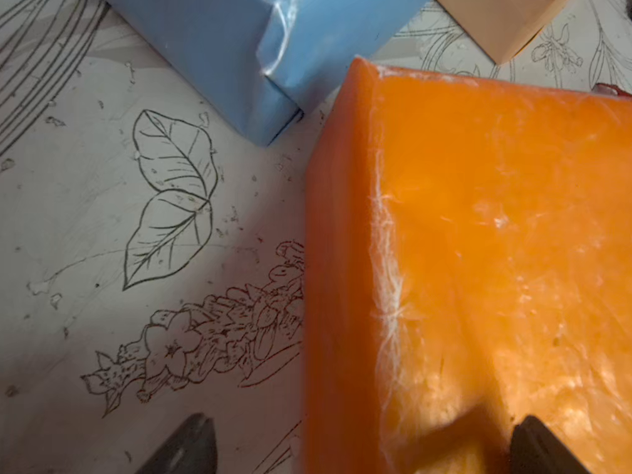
For the jaws to point directly at the bare orange gift box @ <528, 269>, the camera frame direction is up.
Relative to the jaws, the side-to-side position of the bare orange gift box @ <528, 269> is 0.043m right.
The approach-axis offset between the TCP and the bare orange gift box @ <528, 269> is 0.030m.
